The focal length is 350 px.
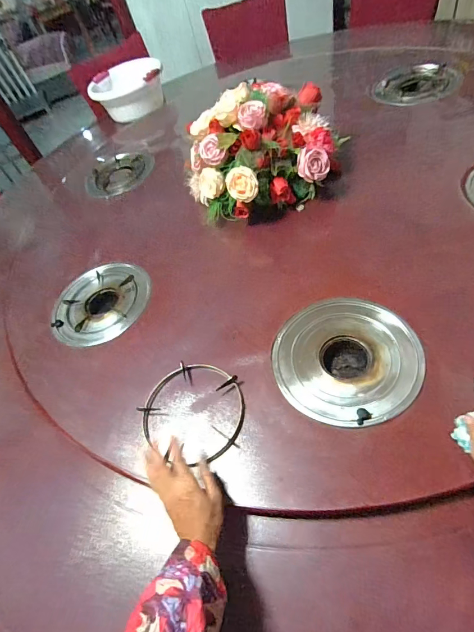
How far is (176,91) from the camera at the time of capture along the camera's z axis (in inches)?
77.82

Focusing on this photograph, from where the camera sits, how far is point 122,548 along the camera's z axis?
0.597 m

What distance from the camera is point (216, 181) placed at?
87.5 centimetres

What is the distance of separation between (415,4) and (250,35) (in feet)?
2.608

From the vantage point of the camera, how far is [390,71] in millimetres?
1763

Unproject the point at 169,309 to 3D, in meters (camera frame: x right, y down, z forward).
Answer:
(-0.157, -0.015, 0.821)

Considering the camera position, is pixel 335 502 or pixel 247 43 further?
pixel 247 43

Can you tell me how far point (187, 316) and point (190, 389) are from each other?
0.621ft

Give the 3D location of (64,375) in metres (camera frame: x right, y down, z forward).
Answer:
(-0.383, 0.133, 0.783)

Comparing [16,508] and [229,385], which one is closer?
[229,385]

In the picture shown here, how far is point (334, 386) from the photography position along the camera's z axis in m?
0.628

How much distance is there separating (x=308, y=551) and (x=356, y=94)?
2.097 m

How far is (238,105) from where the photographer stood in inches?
32.61

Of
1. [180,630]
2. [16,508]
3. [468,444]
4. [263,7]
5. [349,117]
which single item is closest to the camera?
[180,630]

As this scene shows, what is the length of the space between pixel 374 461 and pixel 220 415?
0.260 m

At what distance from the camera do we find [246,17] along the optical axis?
167.8 cm

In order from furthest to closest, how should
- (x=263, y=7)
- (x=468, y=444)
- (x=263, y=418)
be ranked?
1. (x=263, y=7)
2. (x=263, y=418)
3. (x=468, y=444)

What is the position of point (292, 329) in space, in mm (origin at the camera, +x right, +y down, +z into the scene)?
(110, 27, 701)

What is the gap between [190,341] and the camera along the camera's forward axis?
2.519ft

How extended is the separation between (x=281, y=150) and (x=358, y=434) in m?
0.637

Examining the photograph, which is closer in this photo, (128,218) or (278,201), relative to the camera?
(278,201)

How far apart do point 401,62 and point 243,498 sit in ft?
6.914

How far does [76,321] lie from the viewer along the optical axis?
887mm
